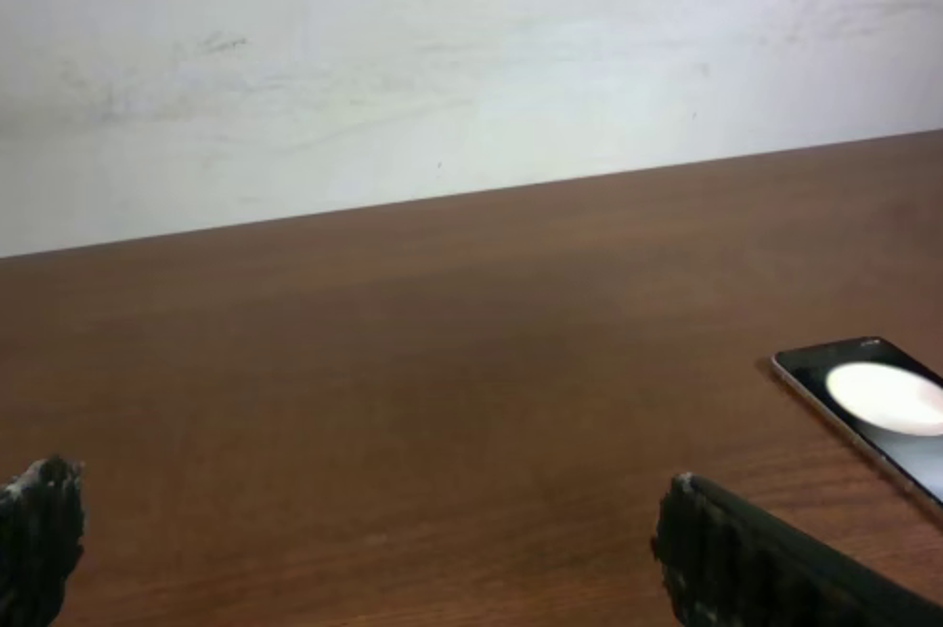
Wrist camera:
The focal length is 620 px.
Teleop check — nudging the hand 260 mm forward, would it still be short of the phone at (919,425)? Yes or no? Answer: No.
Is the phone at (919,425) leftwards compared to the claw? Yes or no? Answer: No.
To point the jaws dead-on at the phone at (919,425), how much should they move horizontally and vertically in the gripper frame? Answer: Right 276 mm; down 132 mm.
